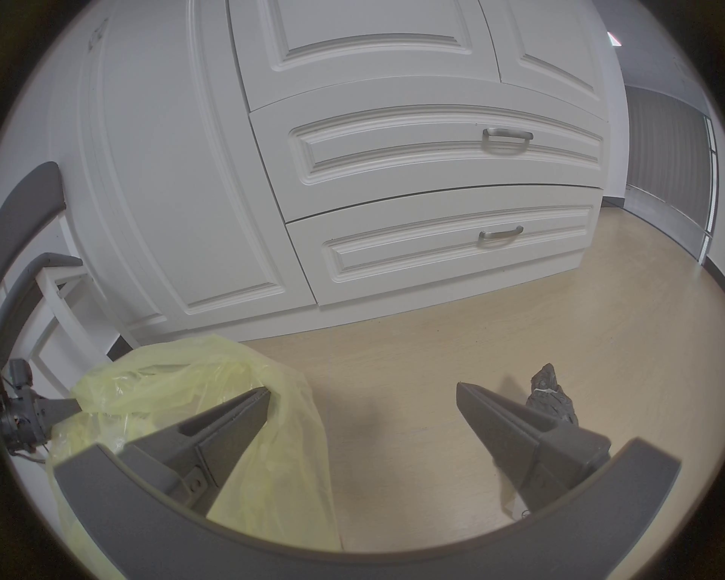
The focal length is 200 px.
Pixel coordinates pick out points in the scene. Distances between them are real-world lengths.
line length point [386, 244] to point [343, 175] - 13.7 cm
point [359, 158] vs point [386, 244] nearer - point [359, 158]
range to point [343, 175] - 26.7 cm
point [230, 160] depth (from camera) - 23.2 cm
